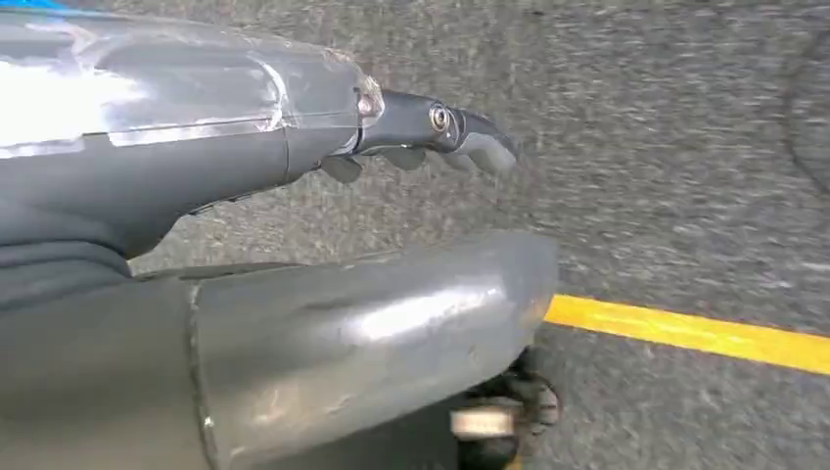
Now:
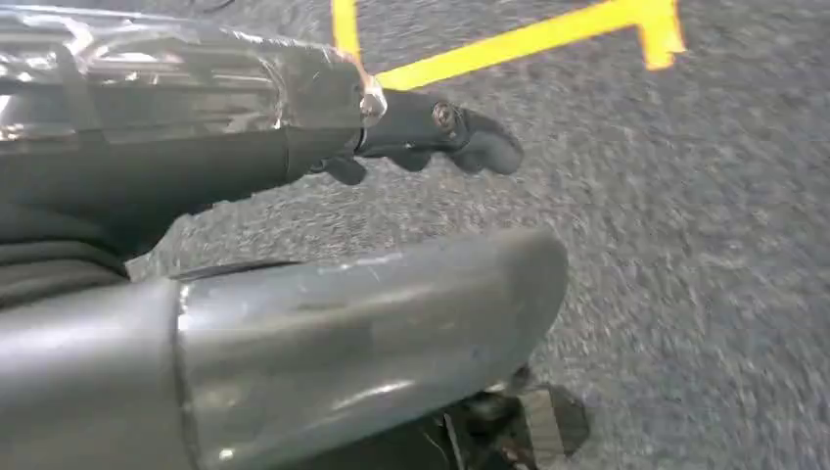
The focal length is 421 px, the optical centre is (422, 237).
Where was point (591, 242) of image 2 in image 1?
[609, 243]
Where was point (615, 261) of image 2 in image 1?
[627, 268]
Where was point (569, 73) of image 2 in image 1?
[637, 60]
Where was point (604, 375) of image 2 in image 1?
[584, 371]
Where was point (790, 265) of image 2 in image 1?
[801, 316]
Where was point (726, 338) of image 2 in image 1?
[713, 368]
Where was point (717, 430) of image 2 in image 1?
[676, 446]
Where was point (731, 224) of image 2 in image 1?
[756, 261]
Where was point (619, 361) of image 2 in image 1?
[602, 363]
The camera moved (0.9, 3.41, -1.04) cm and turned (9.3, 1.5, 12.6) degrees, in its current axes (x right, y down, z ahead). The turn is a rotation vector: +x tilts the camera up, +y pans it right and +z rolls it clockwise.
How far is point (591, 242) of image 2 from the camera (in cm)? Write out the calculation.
Match in image 1: (609, 243)
Lens distortion: small
With the camera's turn undone = (609, 243) rotated by (-9.3, -1.5, -12.6) degrees = (602, 271)
Disparity in y = 271 - 242 = 29 px
Pixels from centre = 271 - 237 = 34 px
Depth = (focal length * move down - pixels from centre * move ahead) / disparity = (421 * 3.41 - 34 * (-1.04)) / 29 = (1435.61 - (-35.36)) / 29 = 1470.97 / 29 = 50.7 cm
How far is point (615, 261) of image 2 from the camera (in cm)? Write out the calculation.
Match in image 1: (627, 268)
Lens distortion: small
With the camera's turn undone = (627, 268) rotated by (-9.3, -1.5, -12.6) degrees = (626, 292)
Disparity in y = 292 - 261 = 31 px
Pixels from centre = 292 - 237 = 55 px
Depth = (focal length * move down - pixels from centre * move ahead) / disparity = (421 * 3.41 - 55 * (-1.04)) / 31 = (1435.61 - (-57.2)) / 31 = 1492.81 / 31 = 48.2 cm
